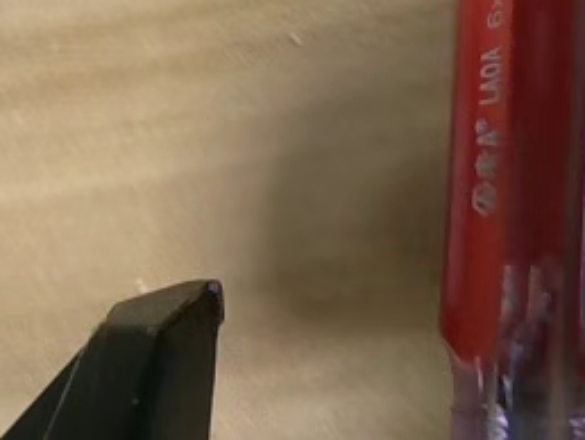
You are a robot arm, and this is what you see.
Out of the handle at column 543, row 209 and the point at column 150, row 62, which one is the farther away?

the point at column 150, row 62

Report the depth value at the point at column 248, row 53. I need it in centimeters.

13.4 cm

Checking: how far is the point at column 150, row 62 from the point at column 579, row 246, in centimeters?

7.0 cm

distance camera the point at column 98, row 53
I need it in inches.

5.5 in

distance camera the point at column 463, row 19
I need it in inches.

4.4 in

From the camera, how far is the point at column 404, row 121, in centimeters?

12.7 cm

